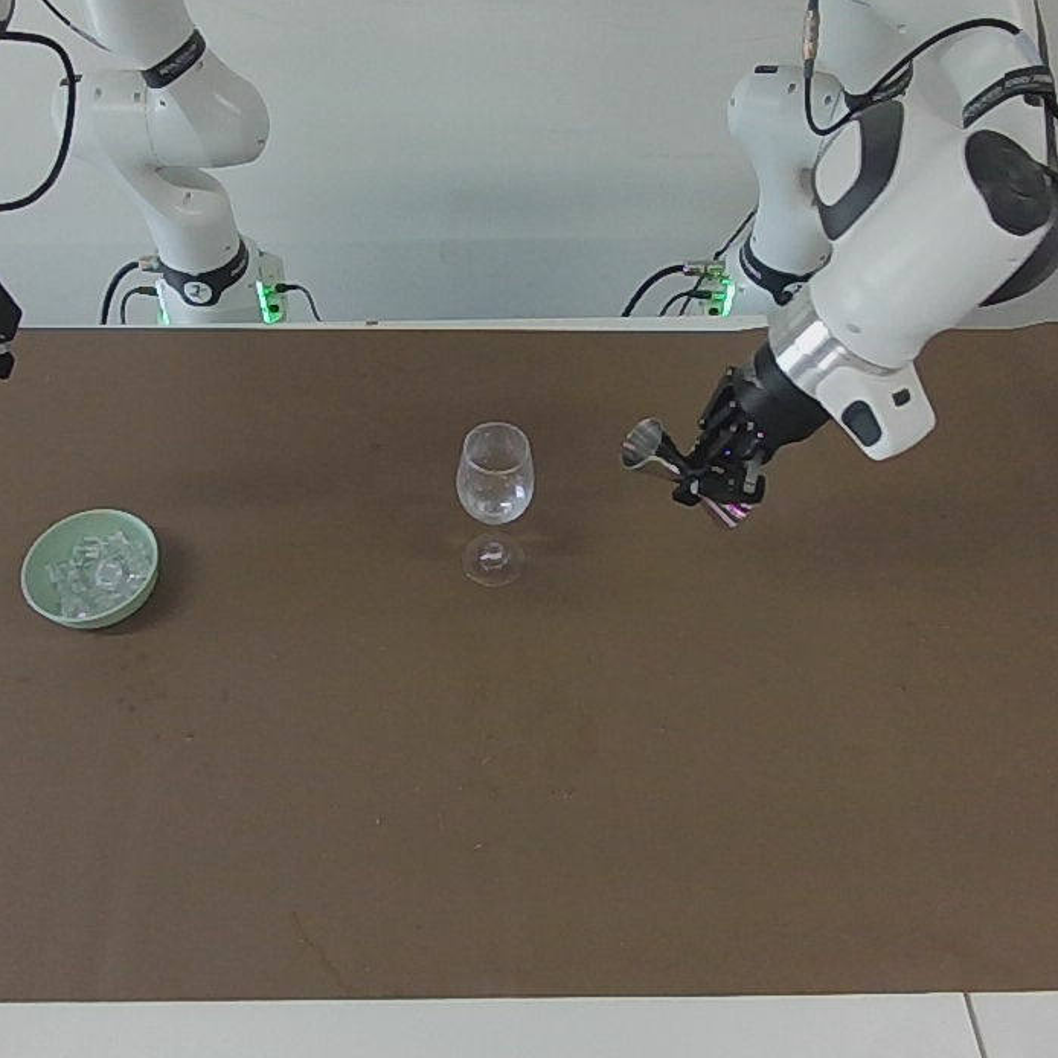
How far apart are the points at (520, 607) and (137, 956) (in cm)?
47.7
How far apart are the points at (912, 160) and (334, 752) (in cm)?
69.5
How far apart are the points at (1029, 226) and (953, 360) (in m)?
0.750
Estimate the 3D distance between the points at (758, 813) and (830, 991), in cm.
15.5
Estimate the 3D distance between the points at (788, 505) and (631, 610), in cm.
24.0
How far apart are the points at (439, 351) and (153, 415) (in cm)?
36.6
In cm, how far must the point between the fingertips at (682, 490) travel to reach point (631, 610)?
22.3
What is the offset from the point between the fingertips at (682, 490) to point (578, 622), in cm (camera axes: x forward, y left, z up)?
17.4, 7.6, -13.7
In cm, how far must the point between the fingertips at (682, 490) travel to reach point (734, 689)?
25.2
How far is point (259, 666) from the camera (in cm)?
95.8
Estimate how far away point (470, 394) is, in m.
1.178
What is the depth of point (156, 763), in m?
0.897
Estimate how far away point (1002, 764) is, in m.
0.908
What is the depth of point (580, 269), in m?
1.957
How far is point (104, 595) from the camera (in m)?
0.963
